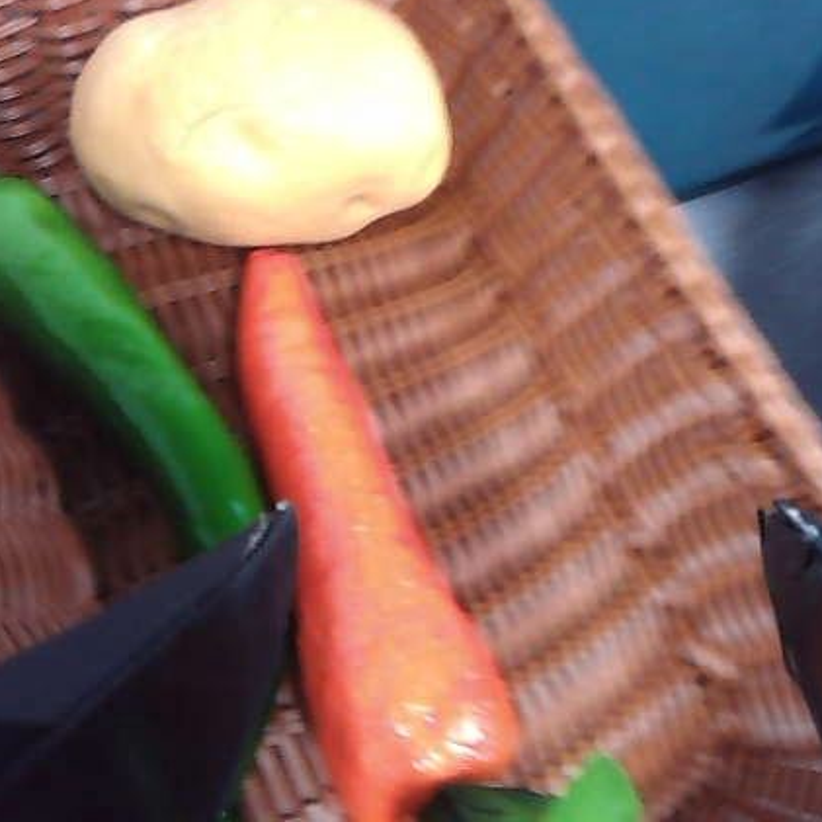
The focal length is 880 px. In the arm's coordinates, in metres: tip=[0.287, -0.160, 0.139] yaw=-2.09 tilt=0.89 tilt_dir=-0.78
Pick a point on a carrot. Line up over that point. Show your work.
Carrot: pixel (405, 686)
Spot straight below the gripper: (400, 683)
Gap right in the picture ≈ -0.024 m
Gap up in the picture ≈ -0.021 m
Picture right, in the arm's axes = (cos(yaw), sin(yaw)) = (cos(-2.09), sin(-2.09)) = (-0.496, -0.868)
Picture up, in the arm's axes = (-sin(yaw), cos(yaw)) = (0.868, -0.496)
Move = gap right × picture right + gap up × picture up = -0.024 × (-0.496, -0.868) + (-0.021) × (0.868, -0.496) = (-0.006, 0.031) m
Target = tip + move = (0.287, -0.160) + (-0.006, 0.031) = (0.281, -0.129) m
Distance to move = √((-0.006)² + 0.031²) = 0.032 m
Lined up before the move (within 0.02 m)? 0.032 ≥ 0.02, so no
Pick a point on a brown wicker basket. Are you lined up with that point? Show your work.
Brown wicker basket: pixel (590, 420)
Spot straight below the gripper: (400, 683)
Gap right in the picture ≈ 0.049 m
Gap up in the picture ≈ 0.073 m
Picture right, in the arm's axes = (cos(yaw), sin(yaw)) = (cos(-2.09), sin(-2.09)) = (-0.496, -0.868)
Picture up, in the arm's axes = (-sin(yaw), cos(yaw)) = (0.868, -0.496)
Move = gap right × picture right + gap up × picture up = 0.049 × (-0.496, -0.868) + 0.073 × (0.868, -0.496) = (0.039, -0.079) m
Target = tip + move = (0.287, -0.160) + (0.039, -0.079) = (0.326, -0.239) m
Distance to move = √(0.039² + (-0.079)²) = 0.088 m
Lined up (within 0.02 m)? 0.088 ≥ 0.02, so no
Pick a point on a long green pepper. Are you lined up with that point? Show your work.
Long green pepper: pixel (8, 250)
Spot straight below the gripper: (400, 683)
Gap right in the picture ≈ -0.102 m
Gap up in the picture ≈ 0.087 m
Picture right, in the arm's axes = (cos(yaw), sin(yaw)) = (cos(-2.09), sin(-2.09)) = (-0.496, -0.868)
Picture up, in the arm's axes = (-sin(yaw), cos(yaw)) = (0.868, -0.496)
Move = gap right × picture right + gap up × picture up = -0.102 × (-0.496, -0.868) + 0.087 × (0.868, -0.496) = (0.126, 0.045) m
Target = tip + move = (0.287, -0.160) + (0.126, 0.045) = (0.413, -0.115) m
Distance to move = √(0.126² + 0.045²) = 0.134 m
Lined up (within 0.02 m)? 0.134 ≥ 0.02, so no
